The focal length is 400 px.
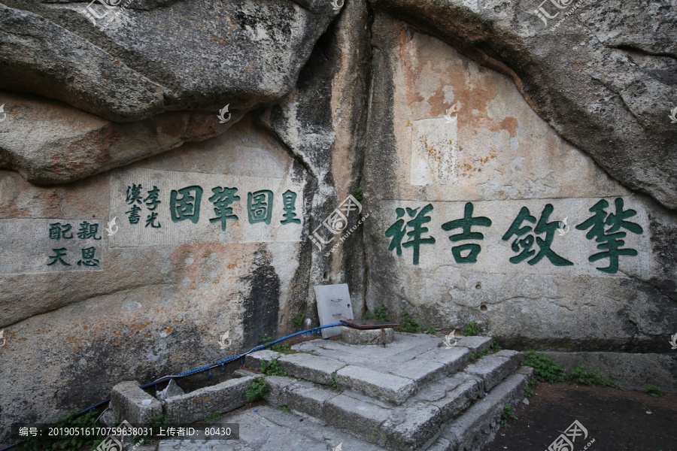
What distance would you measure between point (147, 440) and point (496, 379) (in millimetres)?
3471

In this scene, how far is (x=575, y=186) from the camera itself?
15.8ft

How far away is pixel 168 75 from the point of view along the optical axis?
365cm

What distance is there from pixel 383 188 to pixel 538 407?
3.24 meters

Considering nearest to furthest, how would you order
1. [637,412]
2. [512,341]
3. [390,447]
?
[390,447] < [637,412] < [512,341]

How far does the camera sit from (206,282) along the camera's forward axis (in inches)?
179

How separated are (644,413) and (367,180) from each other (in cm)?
414

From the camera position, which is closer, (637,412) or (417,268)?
(637,412)

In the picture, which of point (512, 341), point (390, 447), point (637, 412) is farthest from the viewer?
point (512, 341)

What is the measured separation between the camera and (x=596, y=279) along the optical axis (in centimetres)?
471

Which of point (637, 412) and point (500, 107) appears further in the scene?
point (500, 107)

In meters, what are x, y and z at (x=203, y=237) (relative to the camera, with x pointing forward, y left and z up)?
(4.54, 1.54, -0.14)

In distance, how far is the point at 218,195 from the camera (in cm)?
466

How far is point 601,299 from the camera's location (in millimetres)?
4691

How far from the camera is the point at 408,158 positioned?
554 cm

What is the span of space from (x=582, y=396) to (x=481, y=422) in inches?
64.8

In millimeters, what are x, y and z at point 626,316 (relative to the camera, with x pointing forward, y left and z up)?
(4605, -3343, -1059)

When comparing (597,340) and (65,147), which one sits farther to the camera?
(597,340)

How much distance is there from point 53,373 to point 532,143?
18.8ft

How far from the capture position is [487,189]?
5164 mm

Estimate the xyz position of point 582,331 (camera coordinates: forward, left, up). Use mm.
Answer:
(4742, -2913, -1270)

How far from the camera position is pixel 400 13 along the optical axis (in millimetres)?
5281

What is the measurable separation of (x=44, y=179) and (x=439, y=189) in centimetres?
438
